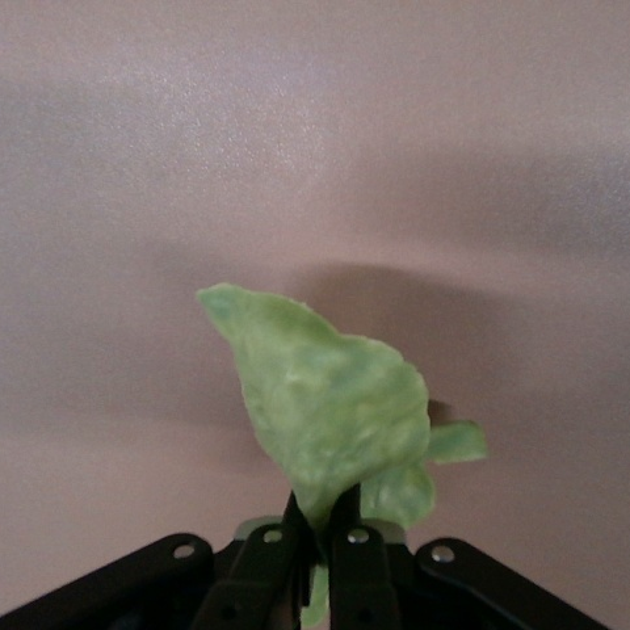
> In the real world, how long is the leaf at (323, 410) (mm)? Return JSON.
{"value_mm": 60}
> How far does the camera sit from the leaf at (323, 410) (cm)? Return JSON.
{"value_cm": 13.4}
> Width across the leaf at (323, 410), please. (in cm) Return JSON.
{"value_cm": 4.0}
